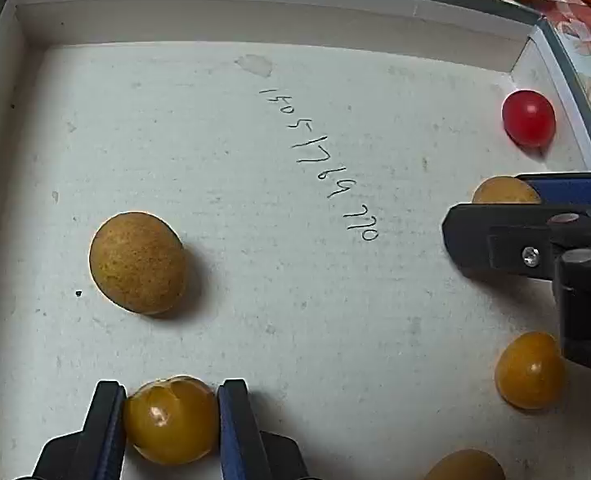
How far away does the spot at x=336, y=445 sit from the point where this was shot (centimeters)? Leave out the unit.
12.8
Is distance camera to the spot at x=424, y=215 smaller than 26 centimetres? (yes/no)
Yes
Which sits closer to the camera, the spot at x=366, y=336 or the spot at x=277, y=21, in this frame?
spot at x=366, y=336
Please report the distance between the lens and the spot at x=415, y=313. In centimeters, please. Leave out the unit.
14.7
